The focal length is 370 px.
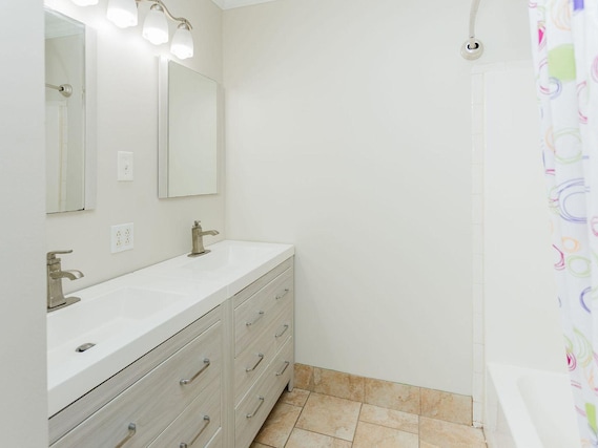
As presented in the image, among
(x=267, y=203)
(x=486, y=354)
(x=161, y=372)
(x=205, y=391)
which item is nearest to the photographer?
(x=161, y=372)

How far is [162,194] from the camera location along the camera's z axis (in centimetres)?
183

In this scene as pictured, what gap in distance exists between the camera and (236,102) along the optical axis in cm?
232

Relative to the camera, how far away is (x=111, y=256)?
1.57 meters

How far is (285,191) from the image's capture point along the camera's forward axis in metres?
2.24

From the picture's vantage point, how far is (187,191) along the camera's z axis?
2.01 m

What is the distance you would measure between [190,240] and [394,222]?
1.15m

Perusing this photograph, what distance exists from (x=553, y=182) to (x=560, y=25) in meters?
0.26

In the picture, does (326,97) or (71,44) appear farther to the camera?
(326,97)

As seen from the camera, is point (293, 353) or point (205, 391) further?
point (293, 353)

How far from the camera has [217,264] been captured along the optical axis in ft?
6.68

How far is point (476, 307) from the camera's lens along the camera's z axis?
1919mm

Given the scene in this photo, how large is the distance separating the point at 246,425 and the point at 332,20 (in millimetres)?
2139

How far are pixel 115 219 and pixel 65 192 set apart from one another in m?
0.25

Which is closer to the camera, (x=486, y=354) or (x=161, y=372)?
(x=161, y=372)

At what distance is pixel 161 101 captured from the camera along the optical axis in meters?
1.79

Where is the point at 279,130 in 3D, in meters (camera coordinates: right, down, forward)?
(-0.12, -0.57, 2.23)

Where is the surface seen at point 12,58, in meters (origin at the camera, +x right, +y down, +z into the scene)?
(-0.34, -0.20, 0.44)

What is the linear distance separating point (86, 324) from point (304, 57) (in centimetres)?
176

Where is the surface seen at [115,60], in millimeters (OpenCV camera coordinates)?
(-769, -685, 1538)

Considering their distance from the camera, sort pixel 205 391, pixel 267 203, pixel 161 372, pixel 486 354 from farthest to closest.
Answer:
pixel 267 203 > pixel 486 354 > pixel 205 391 > pixel 161 372

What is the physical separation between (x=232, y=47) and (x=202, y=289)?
5.42 ft

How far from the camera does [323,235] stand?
218 cm
